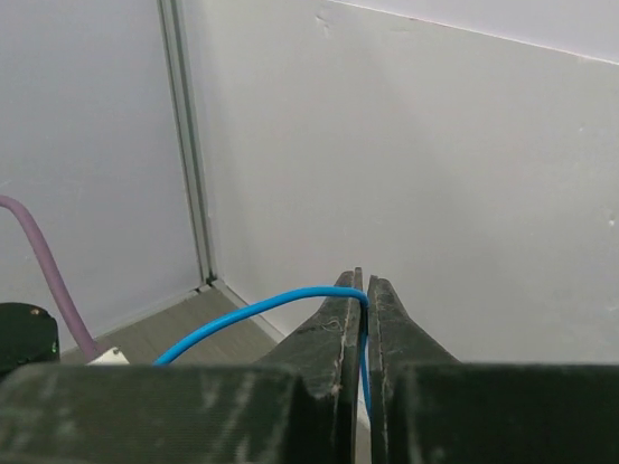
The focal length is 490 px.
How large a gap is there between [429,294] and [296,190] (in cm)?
26.9

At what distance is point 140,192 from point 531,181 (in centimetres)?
72.9

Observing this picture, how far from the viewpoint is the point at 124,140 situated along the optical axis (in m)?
0.886

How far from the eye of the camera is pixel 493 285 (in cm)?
50.4

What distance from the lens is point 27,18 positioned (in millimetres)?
734

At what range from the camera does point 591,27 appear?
0.350 metres

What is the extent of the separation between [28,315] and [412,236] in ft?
1.308

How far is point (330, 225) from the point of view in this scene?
2.313ft

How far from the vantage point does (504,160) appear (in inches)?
17.57

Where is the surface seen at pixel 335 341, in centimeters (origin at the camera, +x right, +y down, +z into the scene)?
(0.5, 2.1, 9.1)

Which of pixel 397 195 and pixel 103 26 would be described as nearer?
pixel 397 195

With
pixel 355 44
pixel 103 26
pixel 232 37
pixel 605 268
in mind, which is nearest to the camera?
pixel 605 268

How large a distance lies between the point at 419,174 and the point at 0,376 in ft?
1.354

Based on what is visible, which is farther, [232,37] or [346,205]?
[232,37]

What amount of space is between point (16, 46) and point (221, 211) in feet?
1.332

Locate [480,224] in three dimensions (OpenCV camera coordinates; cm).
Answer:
(18.2, -0.8, 49.4)

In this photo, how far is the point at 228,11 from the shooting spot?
731 millimetres

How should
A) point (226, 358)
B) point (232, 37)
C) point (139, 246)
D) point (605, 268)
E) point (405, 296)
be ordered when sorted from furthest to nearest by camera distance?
1. point (139, 246)
2. point (226, 358)
3. point (232, 37)
4. point (405, 296)
5. point (605, 268)

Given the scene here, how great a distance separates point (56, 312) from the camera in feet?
3.077

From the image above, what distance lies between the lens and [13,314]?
30.9 centimetres

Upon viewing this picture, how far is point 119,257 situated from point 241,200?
27.0 cm

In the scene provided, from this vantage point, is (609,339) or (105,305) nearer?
(609,339)

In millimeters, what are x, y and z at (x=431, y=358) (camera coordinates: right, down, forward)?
(21, 22, 81)
